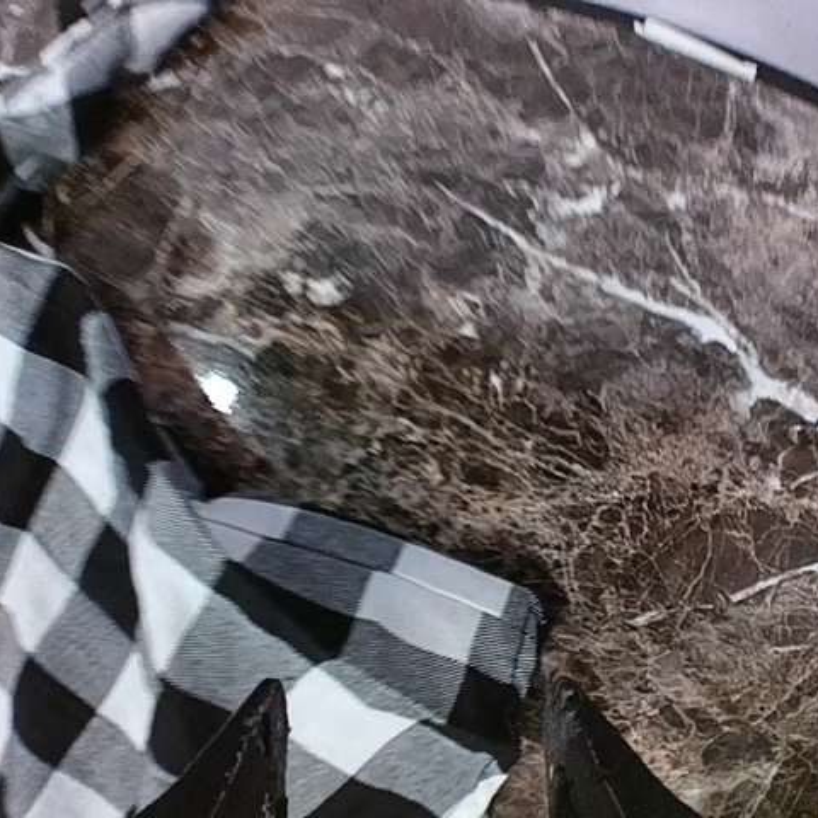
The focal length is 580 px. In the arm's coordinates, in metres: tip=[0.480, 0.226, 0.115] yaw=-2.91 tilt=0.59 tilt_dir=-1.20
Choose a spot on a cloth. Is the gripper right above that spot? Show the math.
Cloth: pixel (86, 617)
Where the gripper would land: (442, 613)
Offset right in the image ≈ -0.152 m
Offset up in the image ≈ -0.019 m
Image right, in the arm's axes = (cos(yaw), sin(yaw)) = (cos(-2.91), sin(-2.91)) = (-0.973, -0.230)
Image up, in the arm's axes = (-sin(yaw), cos(yaw)) = (0.230, -0.973)
Move = offset right * image right + offset up * image up = -0.152 * (-0.973, -0.230) + (-0.019) * (0.230, -0.973) = (0.144, 0.053) m
Goal = tip + move = (0.480, 0.226) + (0.144, 0.053) = (0.624, 0.279) m
Length of the move = sqrt(0.144^2 + 0.053^2) = 0.153 m
Lined up (within 0.02 m)? 0.153 >= 0.02, so no
